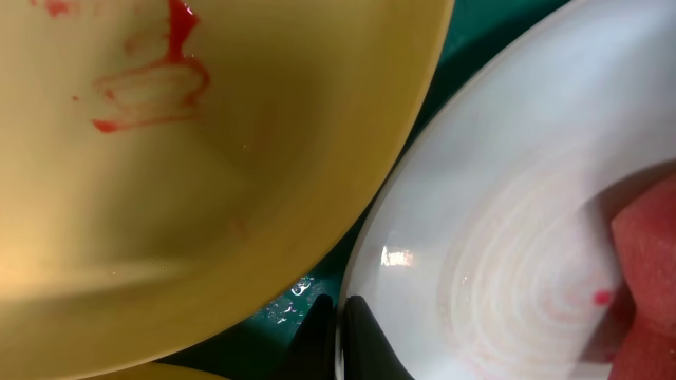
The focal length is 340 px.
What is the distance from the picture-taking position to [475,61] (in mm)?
91

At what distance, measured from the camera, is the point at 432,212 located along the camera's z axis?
3.97 inches

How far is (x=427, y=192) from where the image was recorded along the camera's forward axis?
98 mm

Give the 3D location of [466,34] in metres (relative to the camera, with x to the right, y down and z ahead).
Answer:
(0.033, -0.040, 0.088)

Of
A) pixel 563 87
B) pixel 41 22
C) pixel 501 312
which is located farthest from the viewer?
pixel 501 312

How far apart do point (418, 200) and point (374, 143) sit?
0.076 feet

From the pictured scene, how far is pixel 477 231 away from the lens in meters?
0.106

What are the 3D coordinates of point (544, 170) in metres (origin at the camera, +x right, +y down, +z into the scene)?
(0.061, -0.006, 0.102)

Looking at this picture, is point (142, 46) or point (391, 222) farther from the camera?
point (391, 222)

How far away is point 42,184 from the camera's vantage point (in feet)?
0.284

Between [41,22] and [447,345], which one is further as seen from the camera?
[447,345]

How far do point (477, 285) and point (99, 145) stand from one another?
118mm

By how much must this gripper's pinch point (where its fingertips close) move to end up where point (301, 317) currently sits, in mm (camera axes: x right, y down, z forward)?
(-11, 7, 16)

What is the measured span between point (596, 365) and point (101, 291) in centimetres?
17.8

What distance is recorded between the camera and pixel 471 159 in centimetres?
9.7

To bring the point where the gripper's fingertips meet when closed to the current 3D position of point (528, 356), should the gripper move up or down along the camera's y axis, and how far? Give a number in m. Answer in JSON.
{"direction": "down", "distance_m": 0.029}

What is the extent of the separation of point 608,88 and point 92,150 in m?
0.140

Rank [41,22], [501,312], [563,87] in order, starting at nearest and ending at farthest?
[41,22] → [563,87] → [501,312]

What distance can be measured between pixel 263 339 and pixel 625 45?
137 millimetres

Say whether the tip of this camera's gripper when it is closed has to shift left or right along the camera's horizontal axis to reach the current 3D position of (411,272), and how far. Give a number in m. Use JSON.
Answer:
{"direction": "right", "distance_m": 0.023}

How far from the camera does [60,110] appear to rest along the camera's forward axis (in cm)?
8.1

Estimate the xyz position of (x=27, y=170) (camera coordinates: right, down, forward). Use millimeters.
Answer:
(-78, -5, 85)

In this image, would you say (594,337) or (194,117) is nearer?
(194,117)

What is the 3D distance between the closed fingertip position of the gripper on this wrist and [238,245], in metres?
0.033

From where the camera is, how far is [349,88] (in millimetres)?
86

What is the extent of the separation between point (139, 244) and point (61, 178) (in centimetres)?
2.5

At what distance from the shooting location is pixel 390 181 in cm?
9.5
